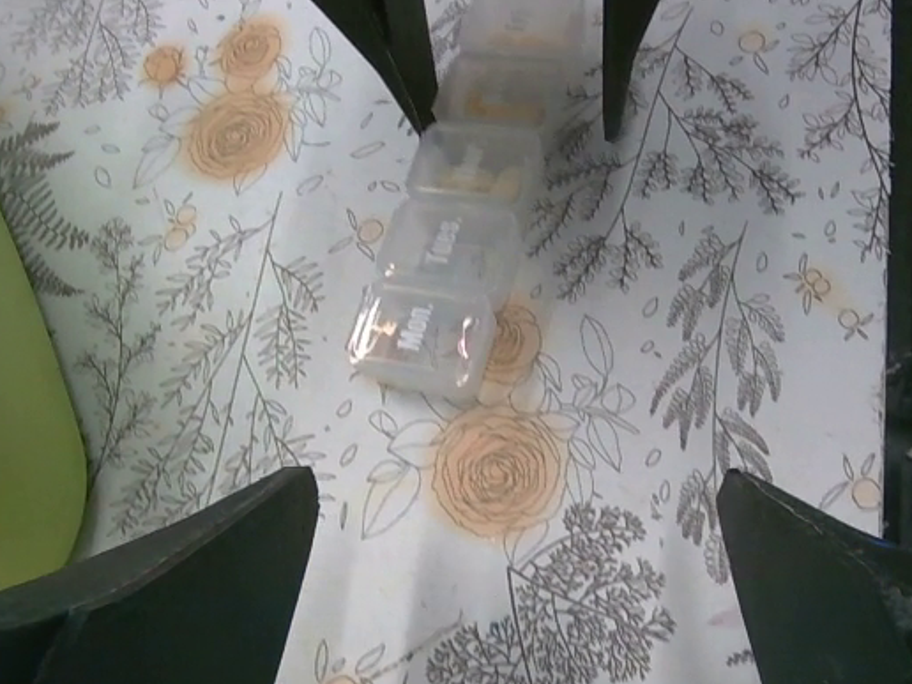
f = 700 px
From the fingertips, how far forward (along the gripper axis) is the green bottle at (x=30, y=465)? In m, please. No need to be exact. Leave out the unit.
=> 0.03
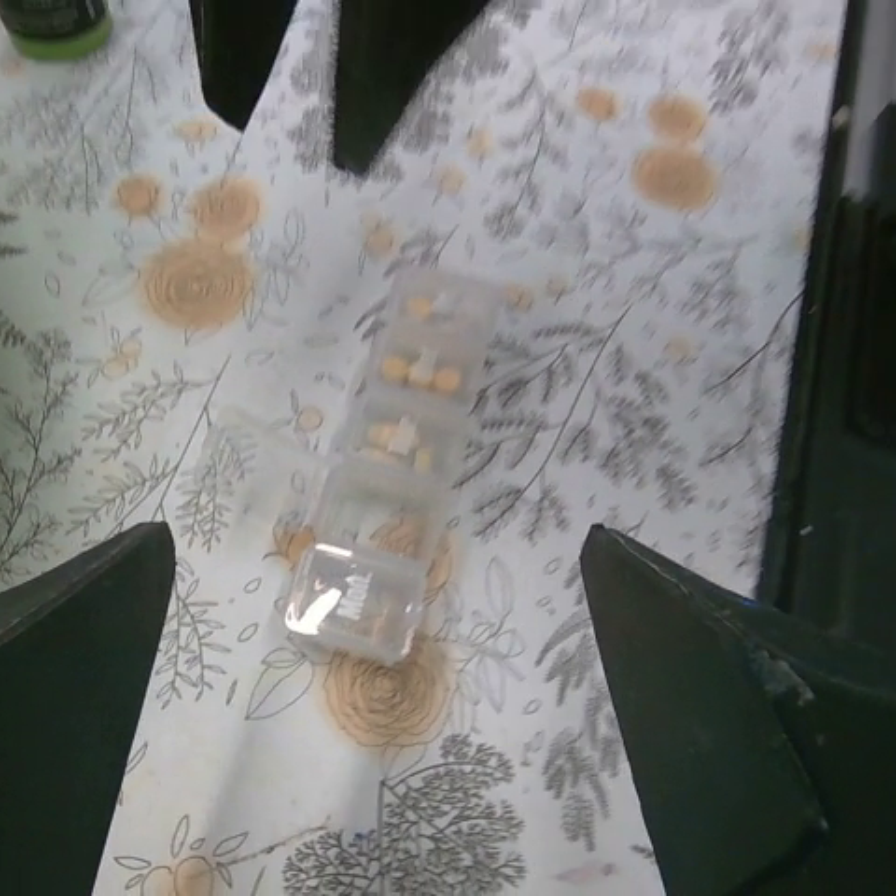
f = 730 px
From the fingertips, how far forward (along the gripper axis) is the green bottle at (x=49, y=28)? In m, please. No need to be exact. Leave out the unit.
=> 0.28
